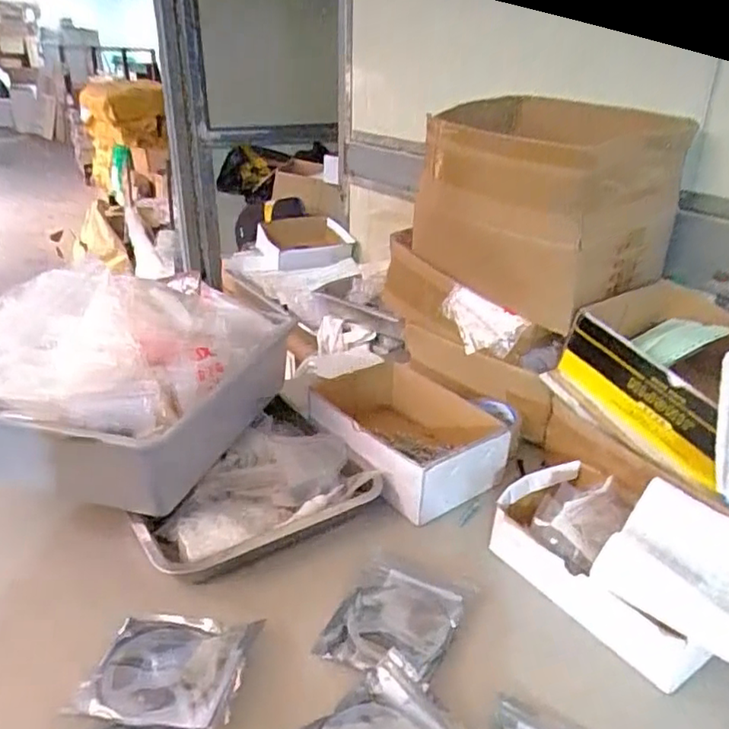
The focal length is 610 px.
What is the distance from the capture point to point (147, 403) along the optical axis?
65.2 cm

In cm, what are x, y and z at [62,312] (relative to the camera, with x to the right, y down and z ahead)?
(-34.2, -5.9, 69.0)

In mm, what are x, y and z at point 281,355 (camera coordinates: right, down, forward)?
(-121, -13, 893)

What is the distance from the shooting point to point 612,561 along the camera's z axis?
580mm

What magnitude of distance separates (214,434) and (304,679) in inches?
14.92

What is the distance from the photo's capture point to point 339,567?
0.719 meters

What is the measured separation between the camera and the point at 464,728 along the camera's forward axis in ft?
1.725

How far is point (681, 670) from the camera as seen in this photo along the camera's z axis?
55.9cm

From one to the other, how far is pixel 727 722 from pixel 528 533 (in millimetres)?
233

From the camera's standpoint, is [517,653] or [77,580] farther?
[77,580]

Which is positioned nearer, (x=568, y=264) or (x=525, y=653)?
(x=525, y=653)

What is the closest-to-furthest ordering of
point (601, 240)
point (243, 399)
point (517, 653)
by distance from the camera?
point (517, 653), point (601, 240), point (243, 399)

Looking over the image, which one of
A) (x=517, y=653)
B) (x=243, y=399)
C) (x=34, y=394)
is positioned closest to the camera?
(x=517, y=653)

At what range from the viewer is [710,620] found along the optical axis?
530mm

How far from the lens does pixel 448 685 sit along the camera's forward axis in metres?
0.558

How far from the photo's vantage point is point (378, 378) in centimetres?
93.8

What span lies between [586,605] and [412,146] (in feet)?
4.124

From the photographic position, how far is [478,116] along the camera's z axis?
1053 mm

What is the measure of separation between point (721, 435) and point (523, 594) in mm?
263

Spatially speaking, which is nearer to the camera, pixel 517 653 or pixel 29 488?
pixel 517 653

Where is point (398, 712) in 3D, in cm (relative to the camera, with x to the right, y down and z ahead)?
(3.0, 30.4, 53.2)

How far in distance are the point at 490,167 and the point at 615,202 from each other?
172 mm

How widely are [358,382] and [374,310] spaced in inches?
14.01
